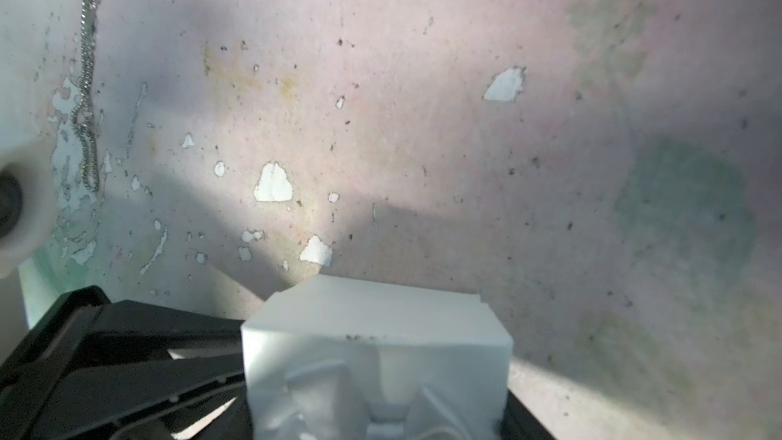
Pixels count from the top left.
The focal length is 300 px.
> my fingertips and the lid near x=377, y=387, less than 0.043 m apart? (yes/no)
Yes
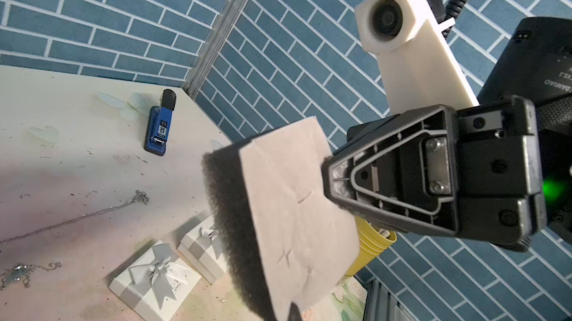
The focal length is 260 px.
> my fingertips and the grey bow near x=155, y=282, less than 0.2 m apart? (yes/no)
No
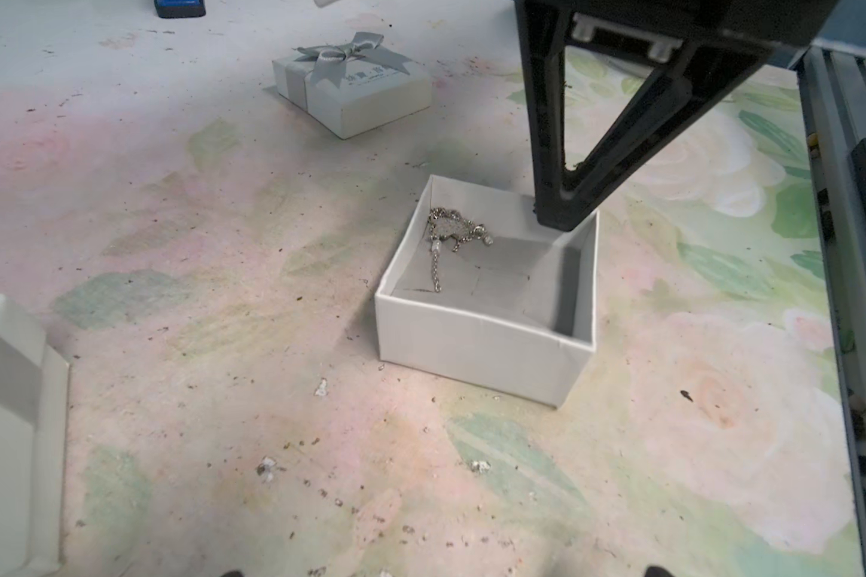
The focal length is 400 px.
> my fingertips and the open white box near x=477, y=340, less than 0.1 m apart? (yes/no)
Yes
